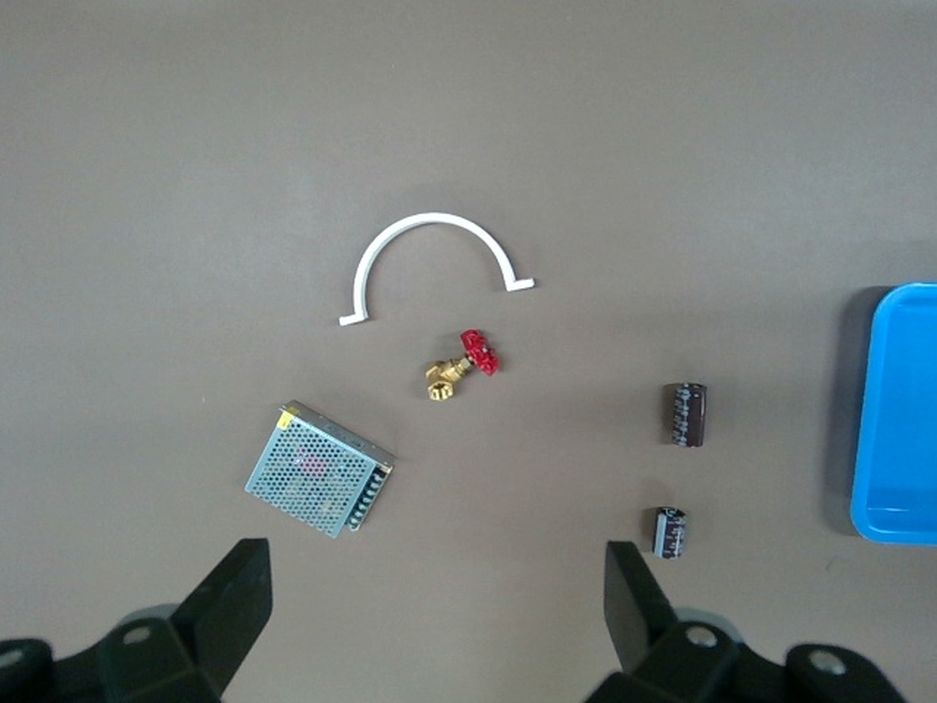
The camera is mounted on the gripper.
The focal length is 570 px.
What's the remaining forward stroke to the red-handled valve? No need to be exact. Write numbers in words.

four hundred nine millimetres

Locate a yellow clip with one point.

yellow clip not found

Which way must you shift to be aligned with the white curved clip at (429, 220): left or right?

left

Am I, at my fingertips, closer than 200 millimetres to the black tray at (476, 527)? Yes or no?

no black tray in view

